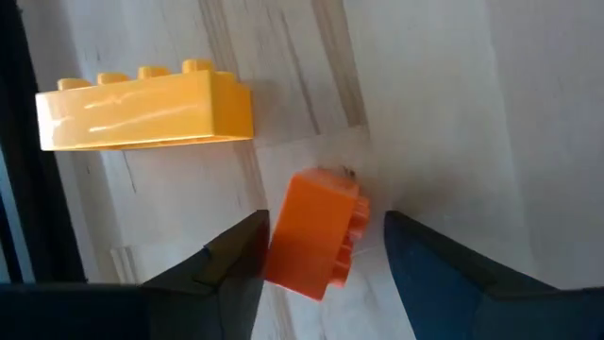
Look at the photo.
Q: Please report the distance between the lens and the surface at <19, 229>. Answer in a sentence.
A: The picture puts the surface at <19, 229> at a depth of 12.4 cm.
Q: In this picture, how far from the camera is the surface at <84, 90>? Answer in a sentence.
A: From the viewpoint of this photo, the surface at <84, 90> is 9.6 cm away.
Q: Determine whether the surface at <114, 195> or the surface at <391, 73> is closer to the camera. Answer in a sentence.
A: Of the surface at <391, 73> and the surface at <114, 195>, the one nearer the lens is the surface at <391, 73>.
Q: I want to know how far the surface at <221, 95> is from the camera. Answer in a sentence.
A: The surface at <221, 95> is at a depth of 9.4 cm.
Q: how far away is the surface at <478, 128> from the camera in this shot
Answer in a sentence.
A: Measured from the camera, the surface at <478, 128> is 10.1 cm away.
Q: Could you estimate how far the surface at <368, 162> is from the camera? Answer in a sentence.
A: The range from the camera to the surface at <368, 162> is 11.0 cm.
